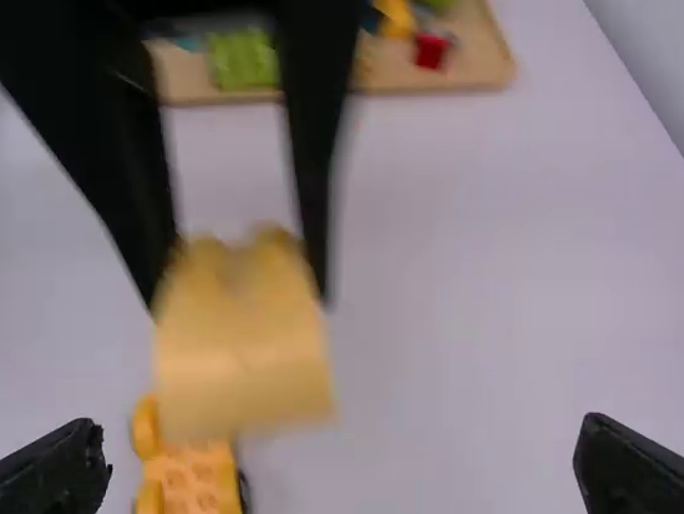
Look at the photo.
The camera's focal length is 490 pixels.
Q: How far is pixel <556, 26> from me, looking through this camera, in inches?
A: 22.2 in.
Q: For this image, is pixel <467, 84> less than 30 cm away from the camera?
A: No.
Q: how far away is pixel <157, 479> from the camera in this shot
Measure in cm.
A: 27.5 cm.
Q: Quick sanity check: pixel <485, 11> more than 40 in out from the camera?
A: No.
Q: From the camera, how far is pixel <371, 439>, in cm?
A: 31.4 cm.
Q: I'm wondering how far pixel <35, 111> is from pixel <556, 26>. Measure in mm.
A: 612 mm.
